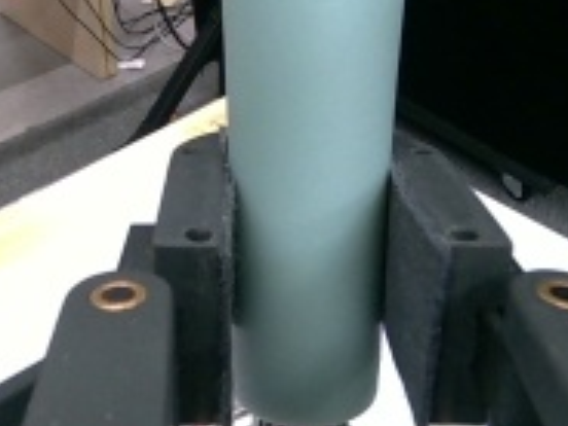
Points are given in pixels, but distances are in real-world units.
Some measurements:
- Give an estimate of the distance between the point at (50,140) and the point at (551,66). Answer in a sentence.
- From the point at (50,140) to the point at (551,66) it is 1057 millimeters.
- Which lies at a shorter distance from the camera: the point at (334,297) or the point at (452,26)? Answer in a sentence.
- Of the point at (334,297) and the point at (452,26), the camera is closer to the point at (334,297).
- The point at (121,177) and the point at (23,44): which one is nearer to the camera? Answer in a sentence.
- Of the two, the point at (121,177) and the point at (23,44), the one nearest the camera is the point at (121,177).
